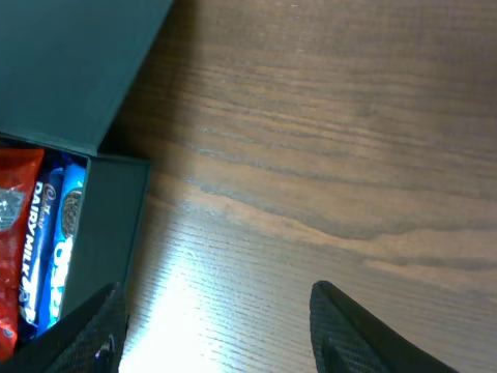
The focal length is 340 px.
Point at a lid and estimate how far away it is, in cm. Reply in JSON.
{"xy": [17, 67], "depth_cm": 21.8}
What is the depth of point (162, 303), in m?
0.265
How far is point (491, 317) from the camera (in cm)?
21.4
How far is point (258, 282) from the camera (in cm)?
24.8
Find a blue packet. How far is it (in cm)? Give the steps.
Position in the image: (45, 205)
Opposite edges: (23, 340), (50, 167)
Span in the image = sqrt((50 - 23)^2 + (340 - 167)^2) = 175 px
Physical span ≈ 13.6 cm
Distance from the camera = focal length * physical span / span in the image = 340 * 13.6 / 175 = 26.4 cm
